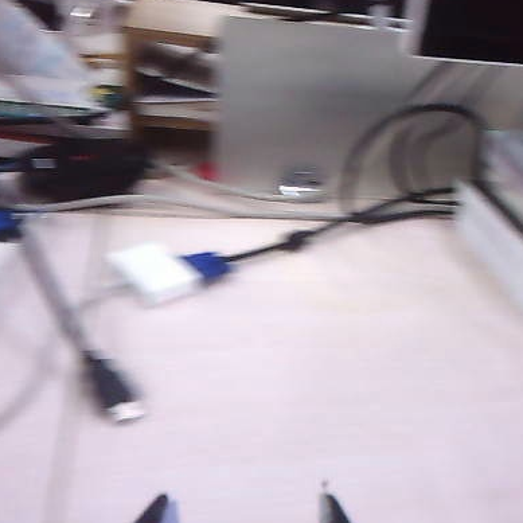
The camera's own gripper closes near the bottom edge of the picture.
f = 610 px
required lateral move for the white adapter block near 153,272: Left.
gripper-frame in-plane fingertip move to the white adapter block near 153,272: 10.3 centimetres left, then 13.9 centimetres down.
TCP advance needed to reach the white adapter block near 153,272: 31.6 centimetres.
